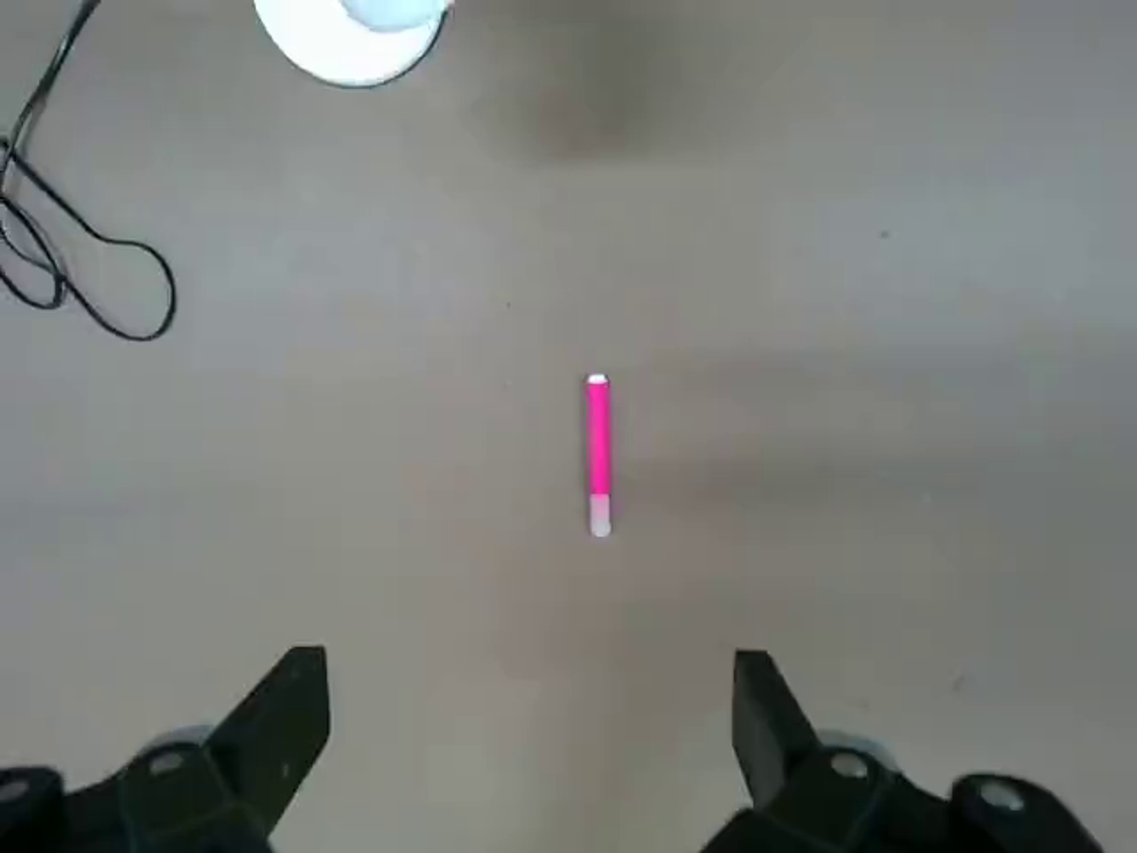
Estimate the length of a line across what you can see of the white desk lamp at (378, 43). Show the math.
Physical span ≈ 11.5 cm
Endpoints: (276, 43), (434, 43)
Apparent span = 434 - 276 = 158 px
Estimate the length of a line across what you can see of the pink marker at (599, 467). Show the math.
Physical span ≈ 13.5 cm
Endpoints: (598, 373), (601, 537)
Apparent span = √((601 - 598)² + (537 - 373)²) = 164 px
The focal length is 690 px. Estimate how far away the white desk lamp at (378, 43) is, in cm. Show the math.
Depth = focal length · physical span / apparent span = 690 · 11.5 / 158 = 50.2 cm
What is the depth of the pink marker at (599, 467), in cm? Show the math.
Depth = focal length · physical span / apparent span = 690 · 13.5 / 164 = 56.8 cm
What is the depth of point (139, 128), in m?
0.518
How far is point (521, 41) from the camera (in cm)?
51.0
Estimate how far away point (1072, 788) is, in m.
0.627
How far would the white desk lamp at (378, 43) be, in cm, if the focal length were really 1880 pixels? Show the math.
Depth = focal length · physical span / apparent span = 1880 · 11.5 / 158 = 136.8 cm
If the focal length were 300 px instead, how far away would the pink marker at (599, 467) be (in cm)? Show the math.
Depth = focal length · physical span / apparent span = 300 · 13.5 / 164 = 24.7 cm
